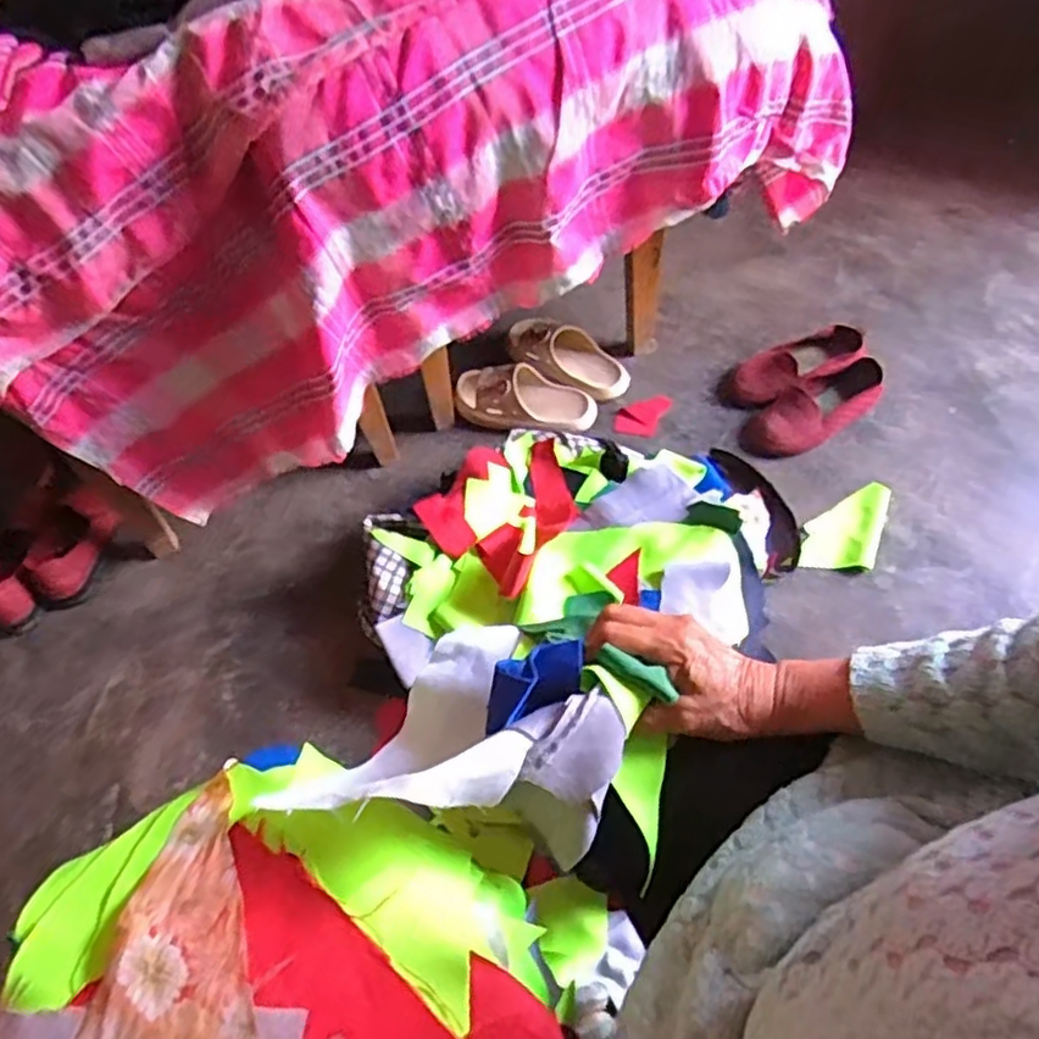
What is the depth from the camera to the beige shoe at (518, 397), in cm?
117.7
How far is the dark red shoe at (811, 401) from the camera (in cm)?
113.3
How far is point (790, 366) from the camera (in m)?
1.155
